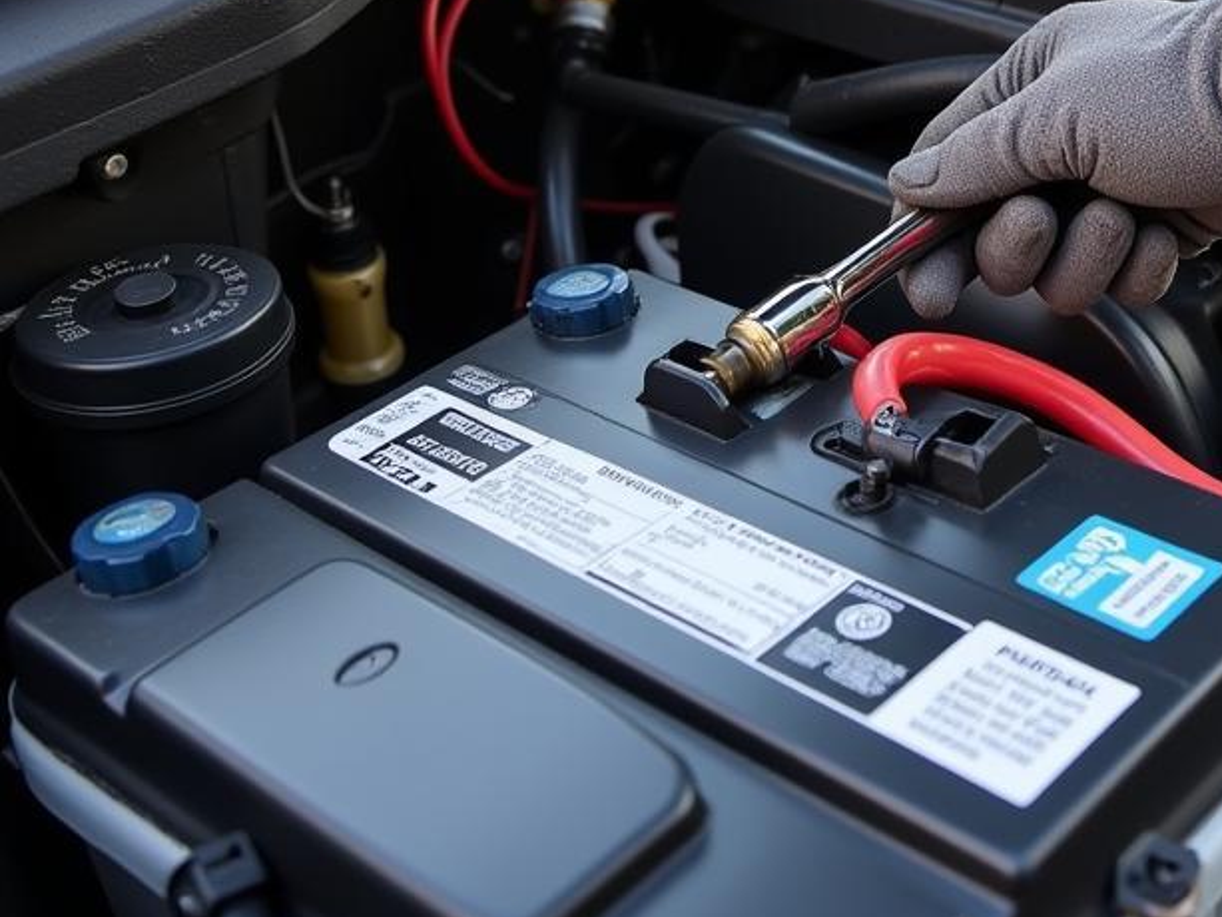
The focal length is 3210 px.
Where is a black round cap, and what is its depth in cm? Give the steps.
Position in the image: (152, 335)
Edges: (14, 367), (288, 305)
Apparent span = sqrt((288 - 14)**2 + (367 - 305)**2) = 281 px
Physical span ~ 8.9 cm
Distance from the camera = focal length * physical span / apparent span = 3210 * 8.9 / 281 = 101.7 cm
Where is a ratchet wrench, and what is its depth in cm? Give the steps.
Position in the image: (822, 304)
Edges: (712, 379), (975, 210)
Apparent span = sqrt((975 - 712)**2 + (379 - 210)**2) = 313 px
Physical span ~ 10.2 cm
Distance from the camera = focal length * physical span / apparent span = 3210 * 10.2 / 313 = 104.6 cm
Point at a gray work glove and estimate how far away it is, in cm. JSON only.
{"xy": [1121, 140], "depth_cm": 105.6}
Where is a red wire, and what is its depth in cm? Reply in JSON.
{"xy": [1127, 441], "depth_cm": 105.7}
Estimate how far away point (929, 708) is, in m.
0.908
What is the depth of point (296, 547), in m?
0.978
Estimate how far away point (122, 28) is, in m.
1.025
